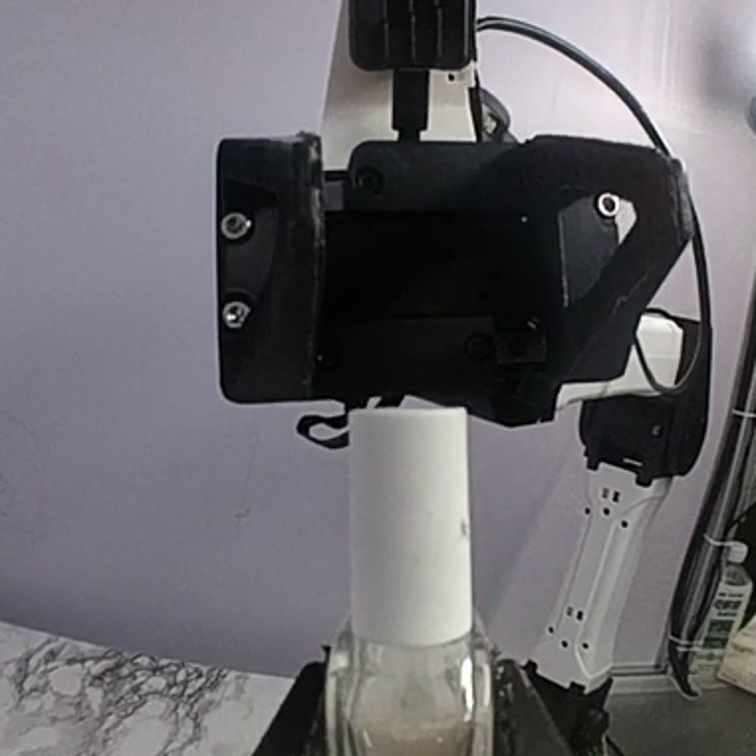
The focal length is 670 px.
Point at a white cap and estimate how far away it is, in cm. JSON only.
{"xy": [407, 453], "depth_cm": 7.8}
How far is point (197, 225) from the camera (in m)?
0.670
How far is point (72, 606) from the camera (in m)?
0.708
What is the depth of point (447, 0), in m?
0.178
